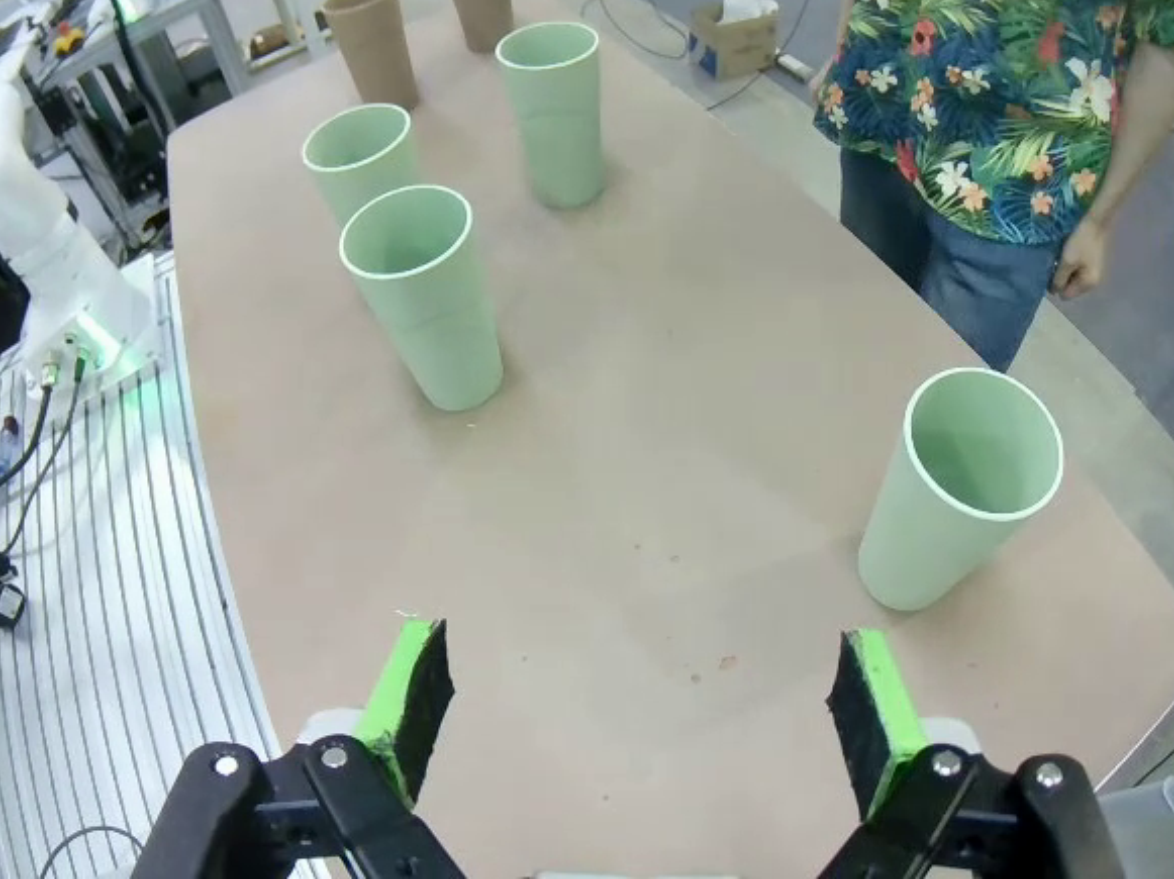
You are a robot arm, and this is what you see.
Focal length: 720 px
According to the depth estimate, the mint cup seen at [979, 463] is 374mm from the camera.
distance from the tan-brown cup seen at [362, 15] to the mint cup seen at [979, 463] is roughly 726mm
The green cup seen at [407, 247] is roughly 74mm across.
